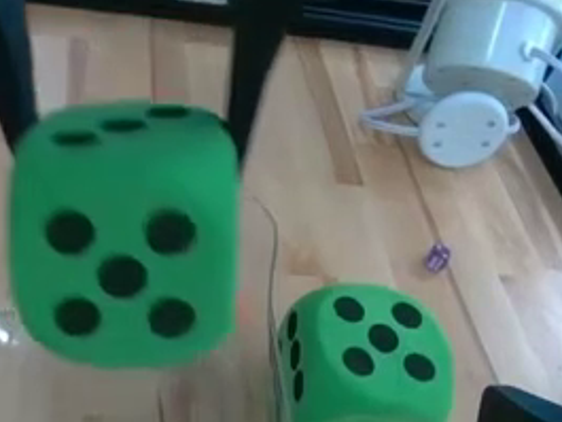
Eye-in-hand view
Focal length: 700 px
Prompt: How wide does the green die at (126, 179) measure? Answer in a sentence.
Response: For the green die at (126, 179), the width is 76 mm.

